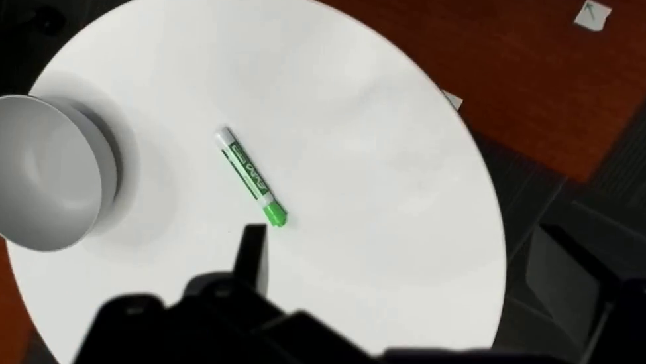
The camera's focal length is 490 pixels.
- Does the upright grey bowl near (34, 174) sit beyond the 100 centimeters mark from the camera? Answer in JSON.
- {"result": false}
- Checking: how far is the point at (435, 278) from my camera right now (cm)? Answer in JSON.
- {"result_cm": 51.8}
- Distance of the round white table near (355, 114) from the lens (cm)? Answer in JSON.
- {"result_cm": 48.4}
- Could you check if the point at (132, 56) is closer to the camera than 96 centimeters? Answer in JSON.
- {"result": true}
- From where this photo was taken, how far away is the point at (14, 227) (cm)? Answer in JSON.
- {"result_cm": 55.4}
